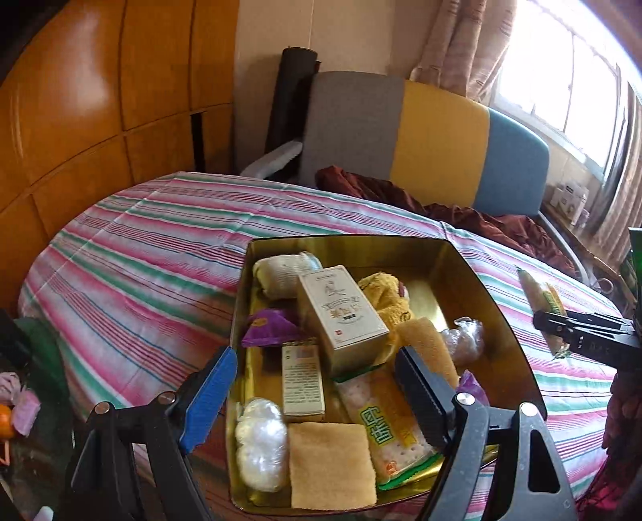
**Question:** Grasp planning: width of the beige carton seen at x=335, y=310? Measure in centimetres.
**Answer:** 5.6cm

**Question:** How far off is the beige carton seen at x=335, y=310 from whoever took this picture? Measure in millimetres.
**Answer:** 212mm

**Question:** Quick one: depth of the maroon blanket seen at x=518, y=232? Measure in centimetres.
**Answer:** 53.1cm

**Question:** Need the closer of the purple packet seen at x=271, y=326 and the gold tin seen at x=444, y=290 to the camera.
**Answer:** The purple packet

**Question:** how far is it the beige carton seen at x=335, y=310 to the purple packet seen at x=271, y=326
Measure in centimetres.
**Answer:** 5.8cm

